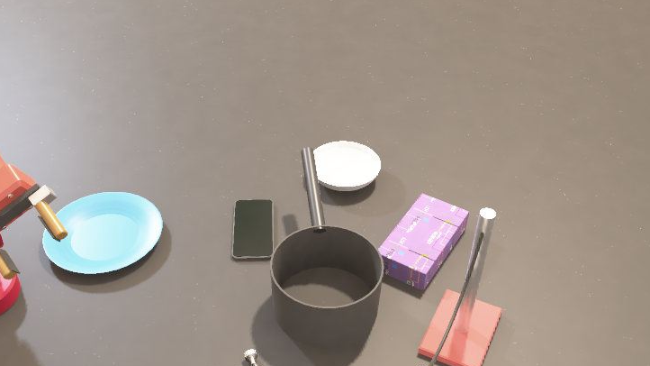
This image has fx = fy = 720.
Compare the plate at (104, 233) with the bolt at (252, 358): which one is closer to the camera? the bolt
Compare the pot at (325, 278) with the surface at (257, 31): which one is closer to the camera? the pot at (325, 278)
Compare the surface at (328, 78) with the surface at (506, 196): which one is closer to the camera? the surface at (506, 196)
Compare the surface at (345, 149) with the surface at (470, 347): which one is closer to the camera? the surface at (470, 347)
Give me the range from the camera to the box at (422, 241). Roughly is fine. approximately 1.2 m
